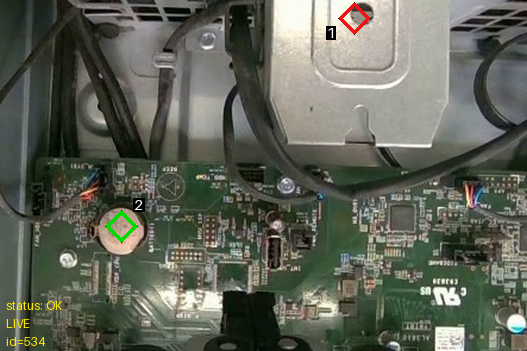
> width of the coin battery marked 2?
2.2 centimeters
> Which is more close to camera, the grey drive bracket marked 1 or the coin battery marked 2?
the grey drive bracket
